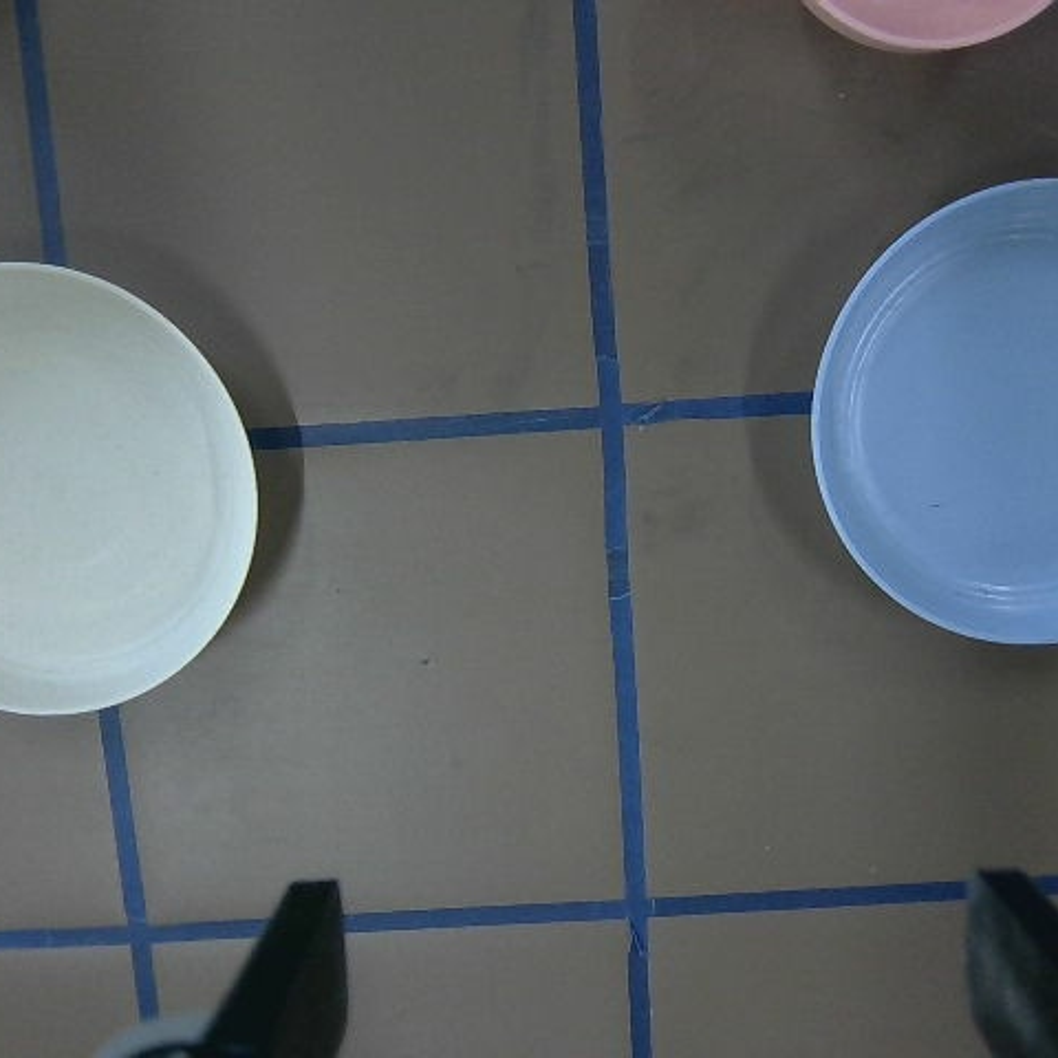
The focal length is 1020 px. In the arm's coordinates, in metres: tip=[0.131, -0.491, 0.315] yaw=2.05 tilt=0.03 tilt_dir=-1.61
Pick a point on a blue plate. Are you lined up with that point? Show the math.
Blue plate: pixel (1045, 386)
Spot straight below the gripper: (616, 597)
Gap right in the image: about 0.195 m
Gap up in the image: about 0.096 m
Image right, in the arm's axes = (cos(yaw), sin(yaw)) = (cos(2.05), sin(2.05)) = (-0.461, 0.887)
Image up, in the arm's axes = (-sin(yaw), cos(yaw)) = (-0.887, -0.461)
Move = gap right * image right + gap up * image up = 0.195 * (-0.461, 0.887) + 0.096 * (-0.887, -0.461) = (-0.175, 0.129) m
Goal = tip + move = (0.131, -0.491) + (-0.175, 0.129) = (-0.044, -0.362) m
Length of the move = sqrt((-0.175)^2 + 0.129^2) = 0.217 m
Lined up (within 0.02 m)? 0.217 >= 0.02, so no
